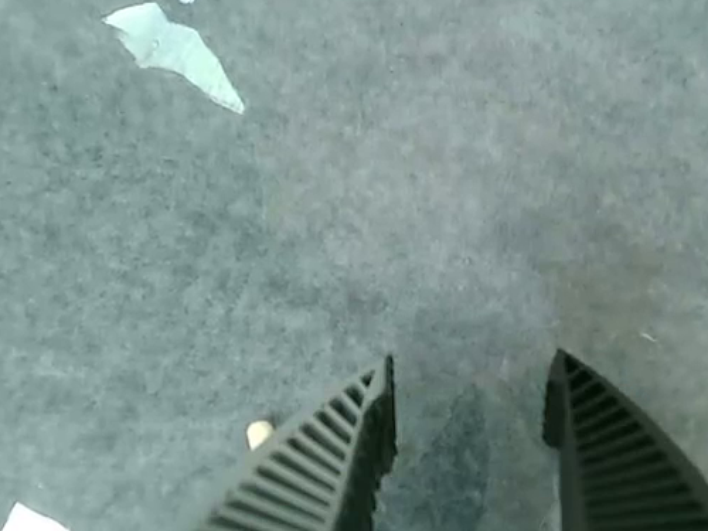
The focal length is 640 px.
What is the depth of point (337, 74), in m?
0.177
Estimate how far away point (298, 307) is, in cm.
16.0
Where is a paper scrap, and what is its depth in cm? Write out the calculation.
Position in the image: (173, 48)
Edge pixels: (112, 11), (239, 96)
Apparent span = √((239 − 112)² + (96 − 11)²) = 153 px
True span ≈ 4.0 cm
Depth = focal length × true span ÷ apparent span = 640 × 4.0 ÷ 153 = 16.7 cm
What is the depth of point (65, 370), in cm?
14.7
